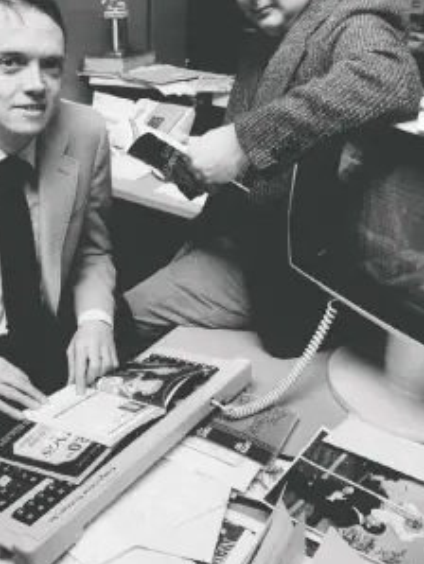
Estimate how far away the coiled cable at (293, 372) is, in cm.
115.2
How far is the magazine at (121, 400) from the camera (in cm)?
108.7
